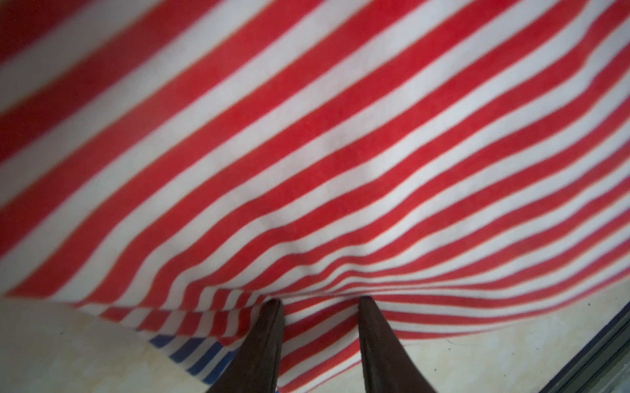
[request] Is pixel (x=335, y=220) or pixel (x=424, y=350) the nearer one?
[reply] Pixel (x=335, y=220)
[request] Which lies at the greater depth: pixel (x=570, y=366) or pixel (x=333, y=333)?
[reply] Pixel (x=570, y=366)
[request] Farther one, pixel (x=236, y=345) or pixel (x=562, y=154)?
[reply] Pixel (x=236, y=345)
[request] Estimate the real-world distance between pixel (x=236, y=345) and pixel (x=570, y=366).
[reply] 30.0 centimeters
[request] Tell me the distance from the viewpoint to pixel (x=197, y=290).
[reply] 8.0 centimeters
[request] How far off is pixel (x=335, y=220) from pixel (x=562, y=154)?
[reply] 7.1 centimeters
